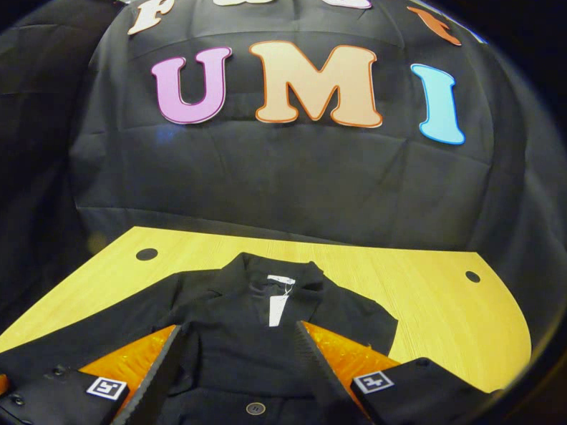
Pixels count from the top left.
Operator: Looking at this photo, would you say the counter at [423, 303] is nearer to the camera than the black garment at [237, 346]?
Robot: no
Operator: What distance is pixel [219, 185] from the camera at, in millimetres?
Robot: about 724 millimetres
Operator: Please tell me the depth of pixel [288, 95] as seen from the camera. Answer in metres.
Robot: about 0.599 metres
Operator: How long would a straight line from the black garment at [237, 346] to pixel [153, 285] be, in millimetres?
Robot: about 205 millimetres
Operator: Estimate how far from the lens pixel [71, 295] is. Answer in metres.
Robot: about 0.264 metres
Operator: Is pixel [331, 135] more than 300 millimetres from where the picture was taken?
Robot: yes
